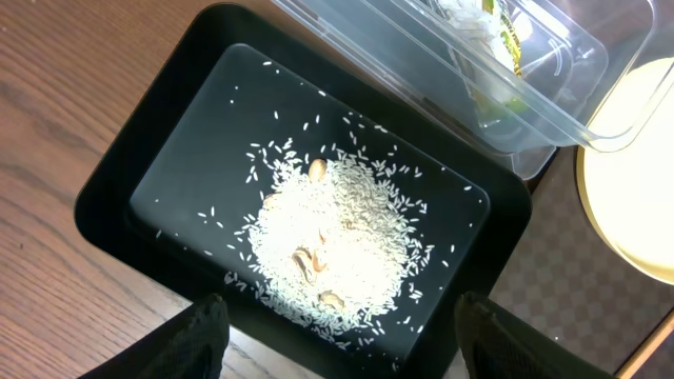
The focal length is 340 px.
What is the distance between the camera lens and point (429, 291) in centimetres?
27.1

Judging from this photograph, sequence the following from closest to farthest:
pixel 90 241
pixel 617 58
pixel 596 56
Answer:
1. pixel 90 241
2. pixel 617 58
3. pixel 596 56

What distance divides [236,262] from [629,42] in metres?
0.320

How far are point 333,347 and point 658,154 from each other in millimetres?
316

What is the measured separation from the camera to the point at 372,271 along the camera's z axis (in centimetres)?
26.7

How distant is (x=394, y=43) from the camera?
0.775 feet

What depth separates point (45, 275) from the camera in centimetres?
25.4

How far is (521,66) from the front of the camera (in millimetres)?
283

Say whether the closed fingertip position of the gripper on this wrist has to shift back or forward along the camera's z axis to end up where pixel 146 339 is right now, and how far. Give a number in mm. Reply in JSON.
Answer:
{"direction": "back", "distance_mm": 29}

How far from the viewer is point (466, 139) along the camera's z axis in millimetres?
275

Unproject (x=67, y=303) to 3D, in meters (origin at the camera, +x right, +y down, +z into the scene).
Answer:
(-0.204, 0.085, 0.254)

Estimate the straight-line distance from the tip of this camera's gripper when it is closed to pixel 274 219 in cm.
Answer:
17.6

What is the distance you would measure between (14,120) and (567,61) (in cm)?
44.4

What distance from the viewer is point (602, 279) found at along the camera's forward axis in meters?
0.282

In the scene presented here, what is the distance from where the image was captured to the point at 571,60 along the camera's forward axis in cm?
28.5

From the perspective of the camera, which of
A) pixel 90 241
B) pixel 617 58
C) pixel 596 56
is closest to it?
pixel 90 241

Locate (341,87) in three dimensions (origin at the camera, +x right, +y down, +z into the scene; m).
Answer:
(0.002, -0.079, 0.262)

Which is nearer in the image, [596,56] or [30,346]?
[30,346]

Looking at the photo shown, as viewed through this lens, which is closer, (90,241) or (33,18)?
(90,241)

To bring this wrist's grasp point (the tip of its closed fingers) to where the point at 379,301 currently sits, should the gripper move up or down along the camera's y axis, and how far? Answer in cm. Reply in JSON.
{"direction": "down", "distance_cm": 5.3}

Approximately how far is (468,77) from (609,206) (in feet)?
0.607

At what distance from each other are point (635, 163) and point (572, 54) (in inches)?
4.21

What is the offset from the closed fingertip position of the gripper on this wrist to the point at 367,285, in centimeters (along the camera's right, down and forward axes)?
(2.2, 4.1, 17.1)

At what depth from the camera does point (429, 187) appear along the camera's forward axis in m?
0.274

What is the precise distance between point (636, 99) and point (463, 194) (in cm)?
12.2

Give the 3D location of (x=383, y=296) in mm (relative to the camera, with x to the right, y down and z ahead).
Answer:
(35, 83, 268)

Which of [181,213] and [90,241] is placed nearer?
[90,241]
